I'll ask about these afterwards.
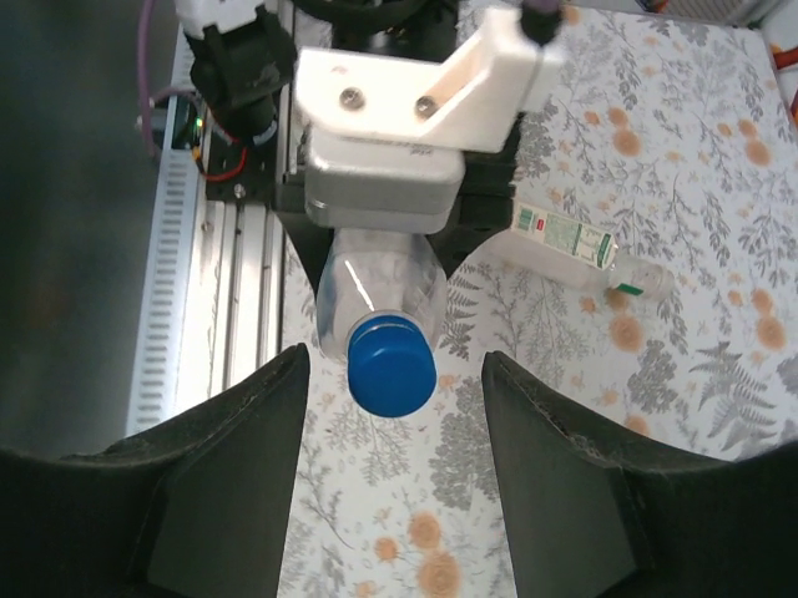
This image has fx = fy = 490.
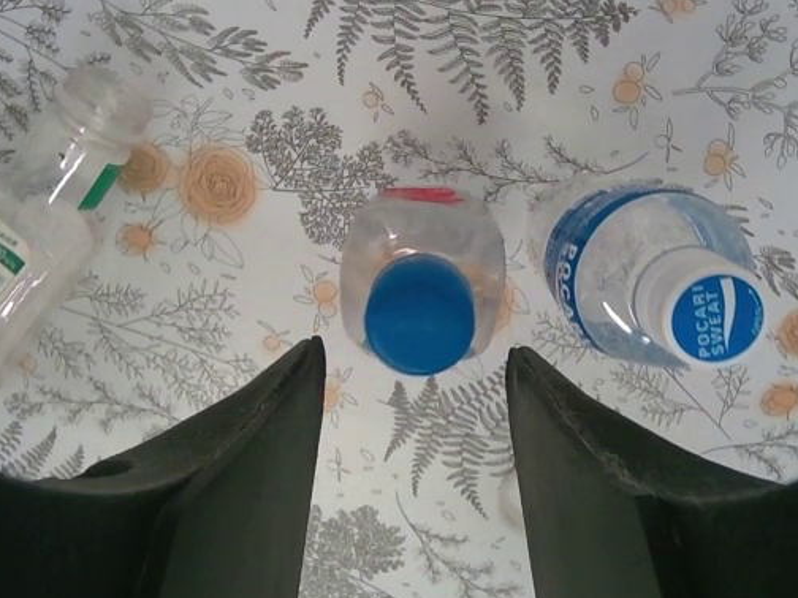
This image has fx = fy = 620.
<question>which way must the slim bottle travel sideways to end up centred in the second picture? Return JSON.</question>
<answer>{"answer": "right"}</answer>
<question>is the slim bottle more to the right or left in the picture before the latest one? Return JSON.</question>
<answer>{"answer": "right"}</answer>
